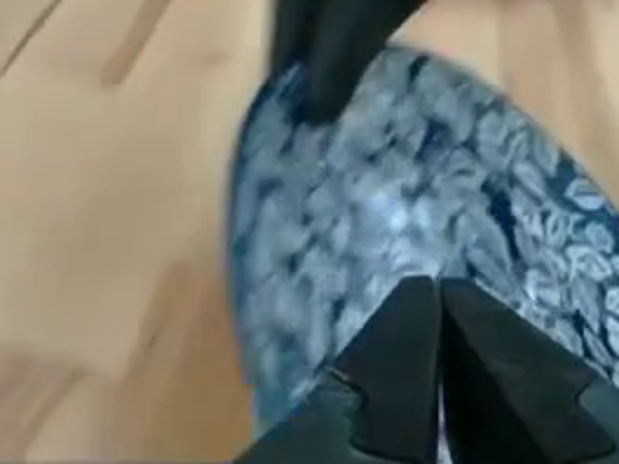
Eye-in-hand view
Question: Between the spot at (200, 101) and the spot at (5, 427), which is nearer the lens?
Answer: spot at (5, 427)

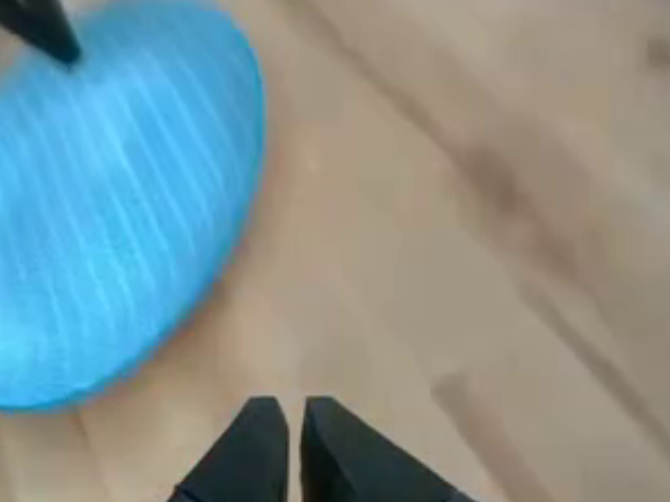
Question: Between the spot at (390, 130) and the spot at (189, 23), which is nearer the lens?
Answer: spot at (390, 130)

